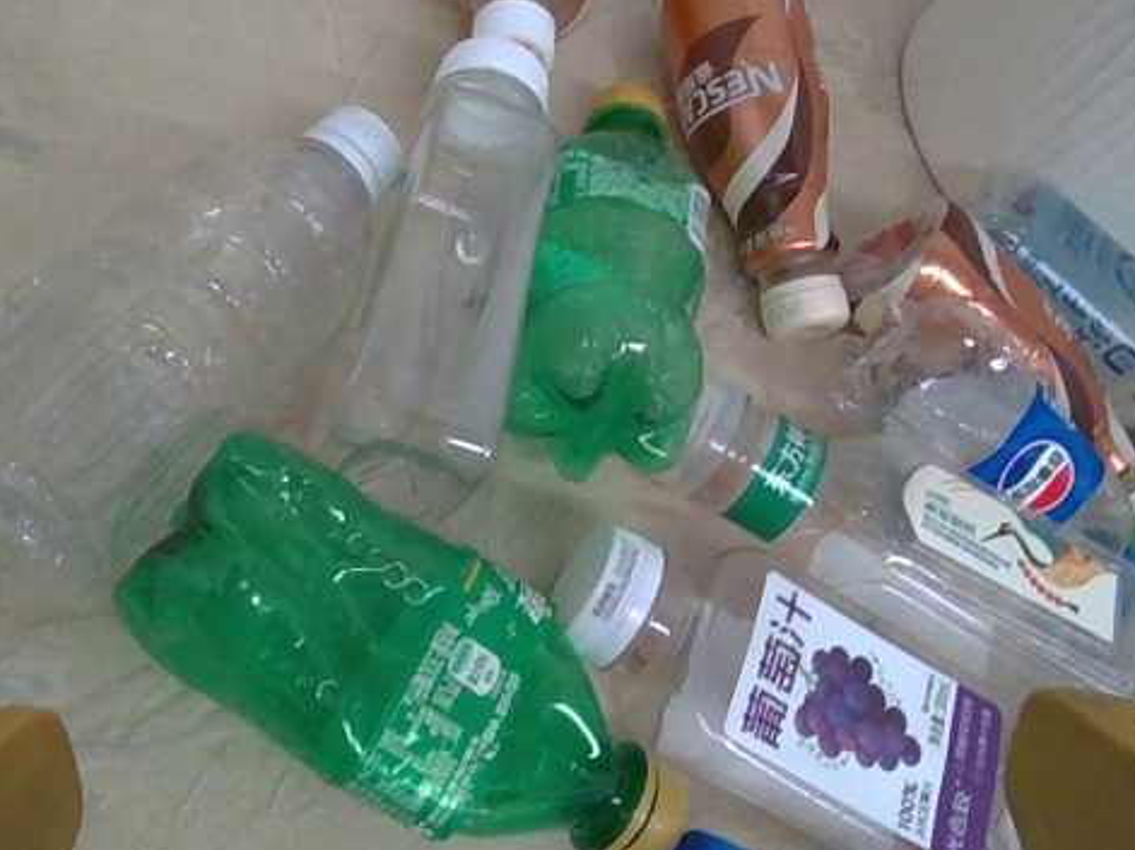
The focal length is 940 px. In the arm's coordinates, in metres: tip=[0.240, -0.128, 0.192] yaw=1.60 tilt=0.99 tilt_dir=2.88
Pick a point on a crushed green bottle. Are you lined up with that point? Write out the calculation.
Crushed green bottle: pixel (367, 646)
Going straight down, the gripper lands at: (252, 822)
Gap right in the picture ~ 0.016 m
Gap up in the picture ~ 0.039 m
Picture right, in the arm's axes = (cos(yaw), sin(yaw)) = (cos(1.60), sin(1.60)) = (-0.029, 1.000)
Picture up, in the arm's axes = (-sin(yaw), cos(yaw)) = (-1.000, -0.029)
Move = gap right * picture right + gap up * picture up = 0.016 * (-0.029, 1.000) + 0.039 * (-1.000, -0.029) = (-0.039, 0.015) m
Target = tip + move = (0.240, -0.128) + (-0.039, 0.015) = (0.201, -0.113) m
Distance to move = sqrt((-0.039)**2 + 0.015**2) = 0.042 m
Lined up (within 0.02 m)? 0.042 >= 0.02, so no
